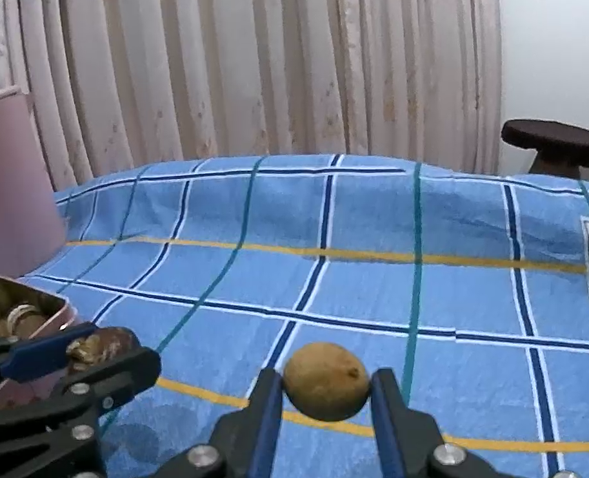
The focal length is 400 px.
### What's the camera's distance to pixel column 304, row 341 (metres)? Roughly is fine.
0.23 meters

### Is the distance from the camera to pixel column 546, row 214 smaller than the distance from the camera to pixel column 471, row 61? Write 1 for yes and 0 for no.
1

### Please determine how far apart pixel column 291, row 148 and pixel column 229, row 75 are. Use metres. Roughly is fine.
0.35 meters

